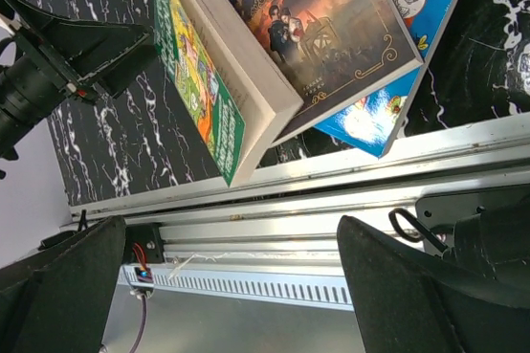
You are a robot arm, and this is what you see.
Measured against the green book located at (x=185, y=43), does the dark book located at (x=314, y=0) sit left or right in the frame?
Right.
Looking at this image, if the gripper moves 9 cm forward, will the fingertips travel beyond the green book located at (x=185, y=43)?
No.
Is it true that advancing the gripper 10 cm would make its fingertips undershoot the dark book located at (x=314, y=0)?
Yes.
